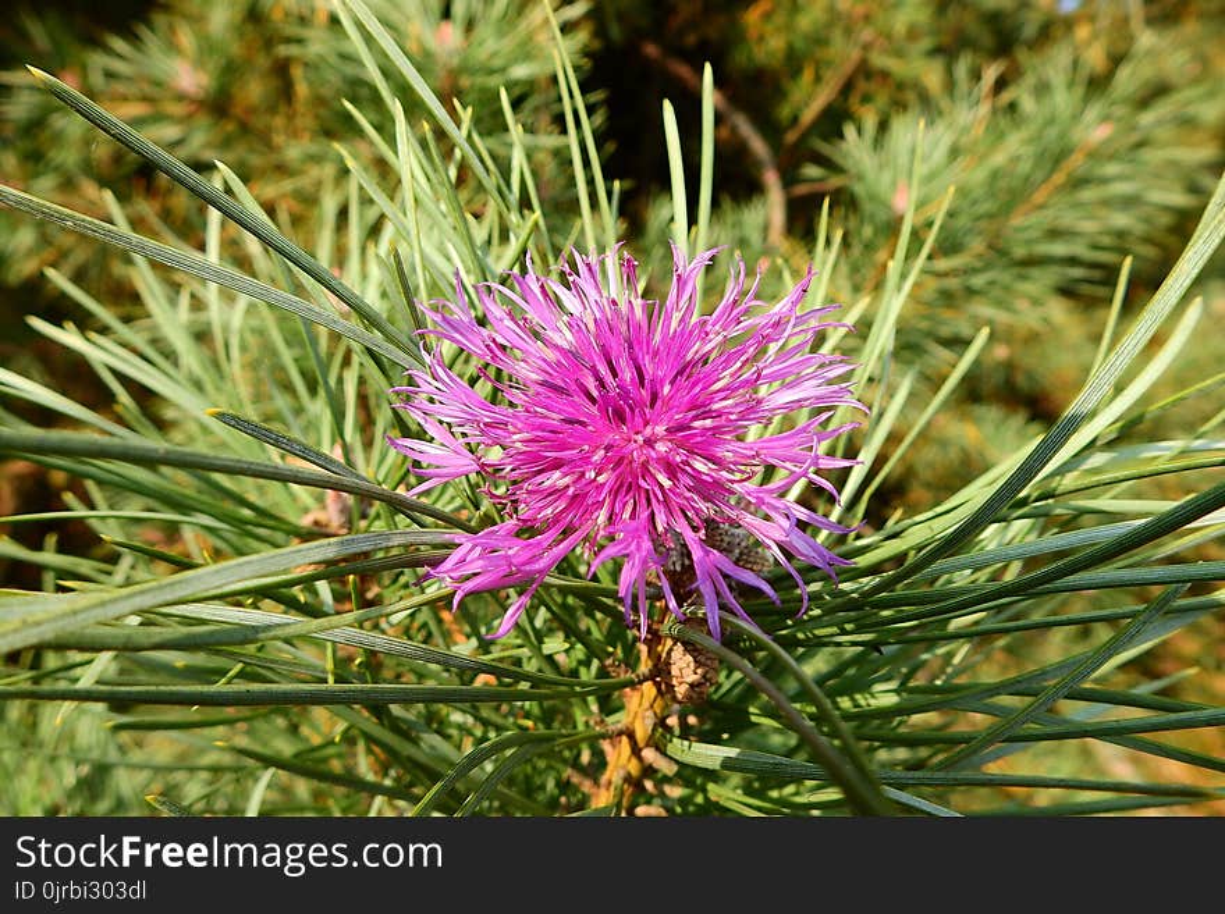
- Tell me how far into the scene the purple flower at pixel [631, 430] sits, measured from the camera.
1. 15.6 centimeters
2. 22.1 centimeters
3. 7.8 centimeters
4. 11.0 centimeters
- 4. 11.0 centimeters
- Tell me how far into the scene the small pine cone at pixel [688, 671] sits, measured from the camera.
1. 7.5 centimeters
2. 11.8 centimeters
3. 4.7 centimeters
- 2. 11.8 centimeters
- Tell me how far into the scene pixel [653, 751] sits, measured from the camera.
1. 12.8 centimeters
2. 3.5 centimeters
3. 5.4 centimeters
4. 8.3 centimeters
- 1. 12.8 centimeters
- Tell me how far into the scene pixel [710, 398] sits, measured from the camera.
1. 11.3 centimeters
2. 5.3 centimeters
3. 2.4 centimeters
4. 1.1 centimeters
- 1. 11.3 centimeters
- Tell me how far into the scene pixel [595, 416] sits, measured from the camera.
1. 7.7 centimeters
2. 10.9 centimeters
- 2. 10.9 centimeters
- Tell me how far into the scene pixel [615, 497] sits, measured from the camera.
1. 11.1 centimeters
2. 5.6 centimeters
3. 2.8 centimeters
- 1. 11.1 centimeters
